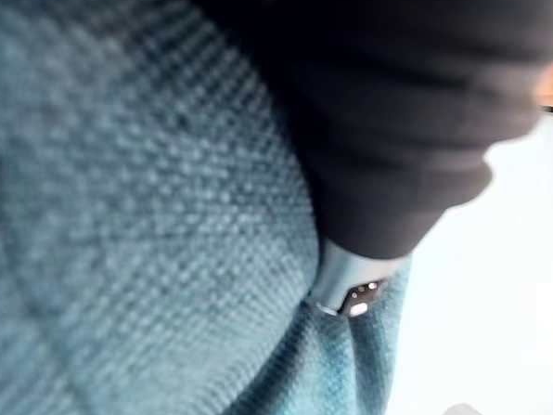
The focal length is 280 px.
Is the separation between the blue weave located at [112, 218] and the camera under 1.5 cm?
No.
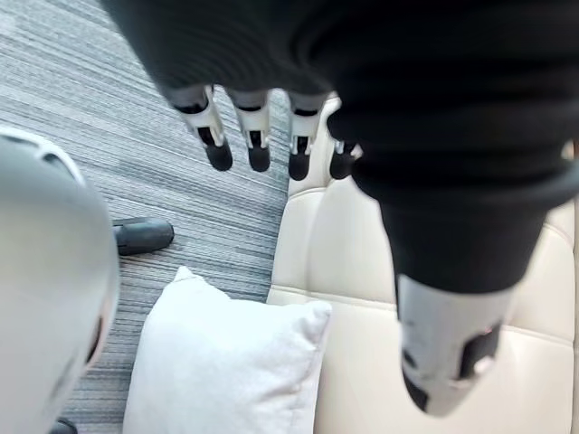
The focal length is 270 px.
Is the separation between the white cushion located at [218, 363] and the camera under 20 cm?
No.
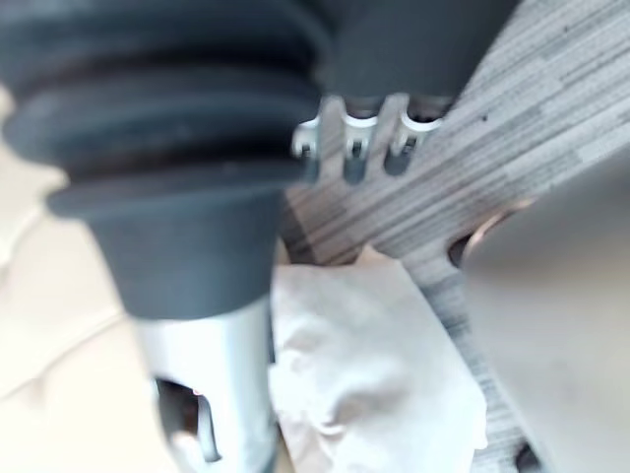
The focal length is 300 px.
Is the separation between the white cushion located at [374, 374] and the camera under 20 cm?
No.
